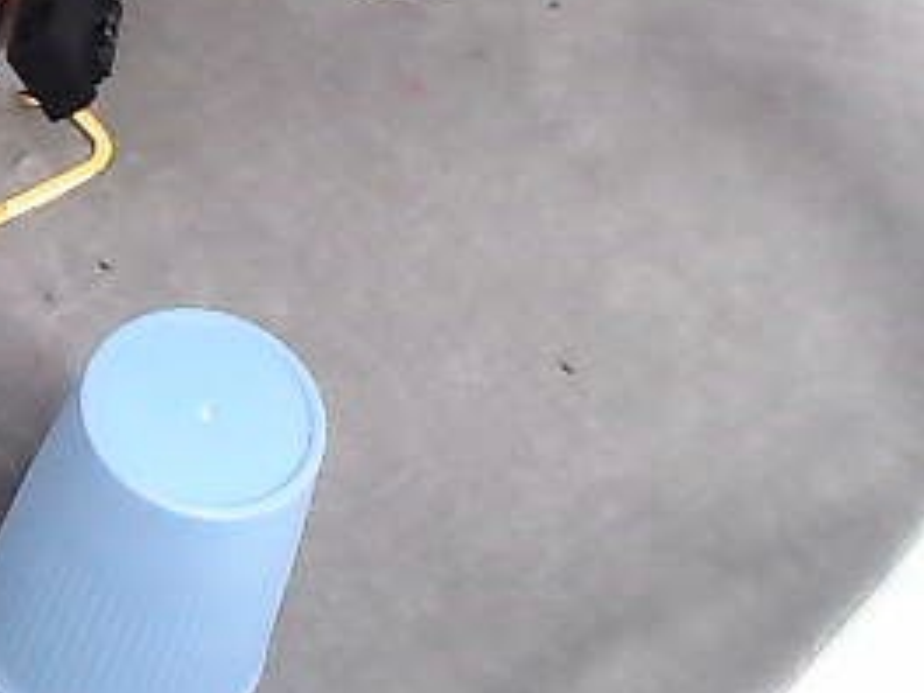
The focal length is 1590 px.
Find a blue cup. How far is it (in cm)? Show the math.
Position in the image: (131, 579)
Edge pixels: (23, 483), (277, 610)
Span in pixels = √((277 − 23)² + (610 − 483)²) = 284 px
Real span ≈ 7.0 cm
Depth = focal length × real span / span in pixels = 1590 × 7.0 / 284 = 39.2 cm
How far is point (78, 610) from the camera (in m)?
0.384
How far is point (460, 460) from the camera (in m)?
0.531
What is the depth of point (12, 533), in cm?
40.4
